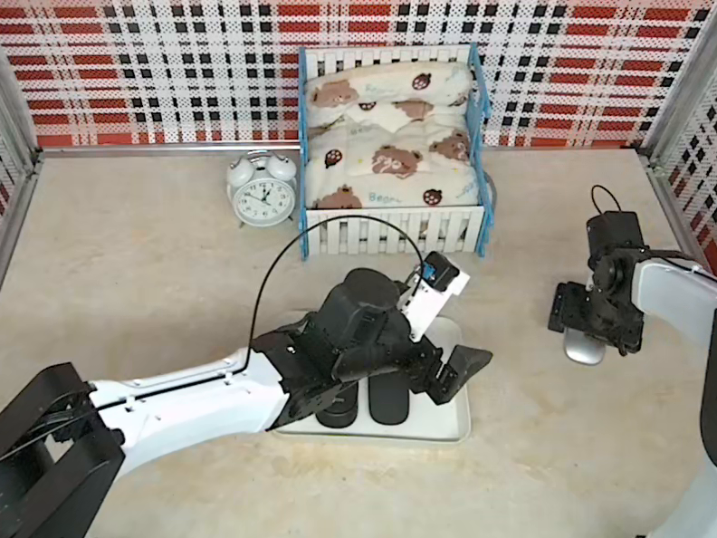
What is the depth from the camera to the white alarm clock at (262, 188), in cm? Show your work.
Opposite edges: (262, 149), (262, 227)
Real span ≈ 13.4 cm
Span in pixels = 227 - 149 = 78 px
Focal length ≈ 660 px
Depth = focal length · real span / span in pixels = 660 · 13.4 / 78 = 113.4 cm
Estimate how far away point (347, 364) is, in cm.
66.5
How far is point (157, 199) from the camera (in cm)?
117.0
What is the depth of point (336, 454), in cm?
88.5
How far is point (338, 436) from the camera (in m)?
0.879
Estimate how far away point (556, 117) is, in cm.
122.9
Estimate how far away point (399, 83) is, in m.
1.094
